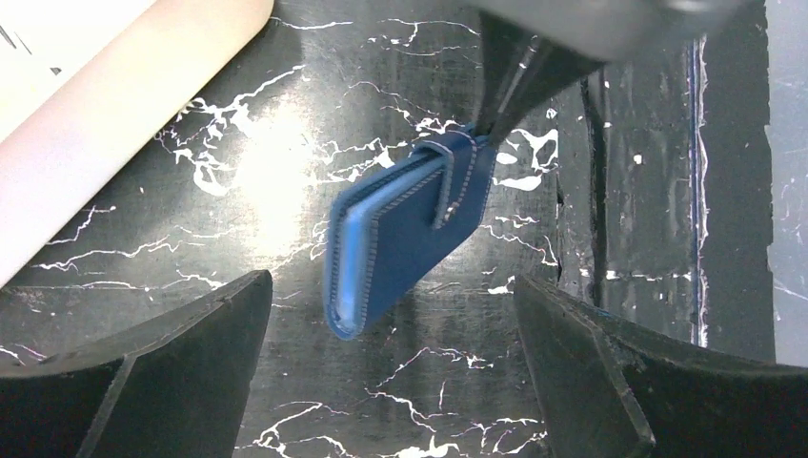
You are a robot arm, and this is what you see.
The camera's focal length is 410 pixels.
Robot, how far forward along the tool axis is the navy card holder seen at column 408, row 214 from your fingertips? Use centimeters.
1.9
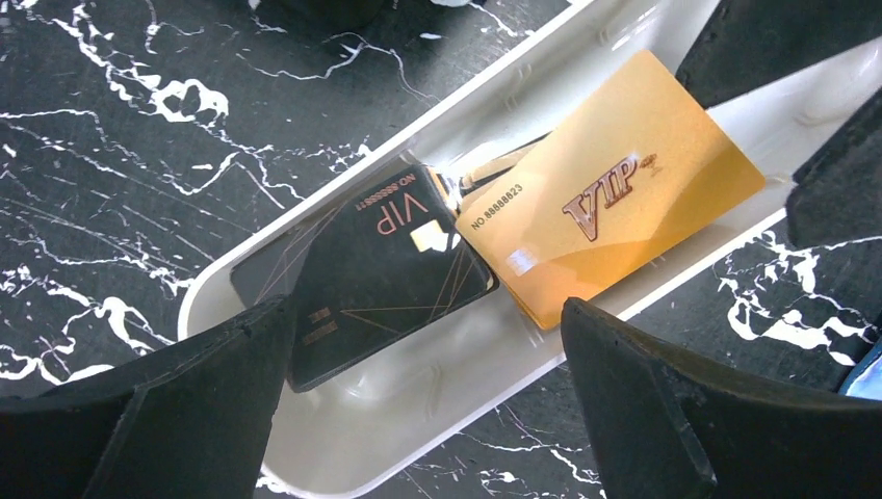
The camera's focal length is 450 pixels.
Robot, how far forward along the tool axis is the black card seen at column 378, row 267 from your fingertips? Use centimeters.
2.2
